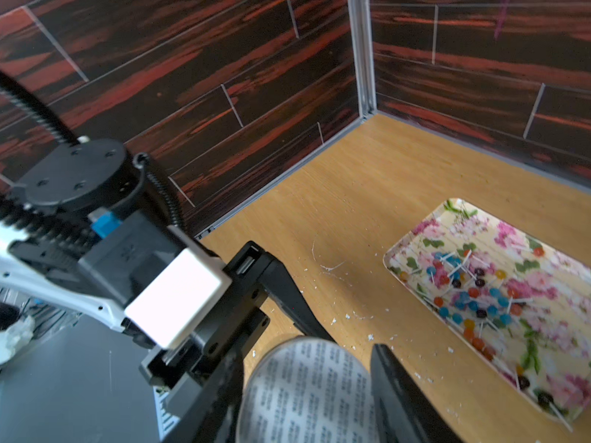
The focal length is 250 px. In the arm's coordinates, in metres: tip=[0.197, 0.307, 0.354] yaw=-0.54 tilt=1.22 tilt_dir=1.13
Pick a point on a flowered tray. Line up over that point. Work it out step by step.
Flowered tray: pixel (552, 322)
Going straight down, the gripper lands at: (303, 360)
Offset right in the image: about 0.276 m
Offset up in the image: about 0.114 m
Image right, in the arm's axes = (cos(yaw), sin(yaw)) = (cos(-0.54), sin(-0.54)) = (0.858, -0.514)
Image up, in the arm's axes = (-sin(yaw), cos(yaw)) = (0.514, 0.858)
Move = offset right * image right + offset up * image up = 0.276 * (0.858, -0.514) + 0.114 * (0.514, 0.858) = (0.295, -0.044) m
Goal = tip + move = (0.197, 0.307) + (0.295, -0.044) = (0.492, 0.263) m
Distance to move = sqrt(0.295^2 + (-0.044)^2) = 0.298 m
Lined up to begin with (within 0.02 m)? 0.298 >= 0.02, so no
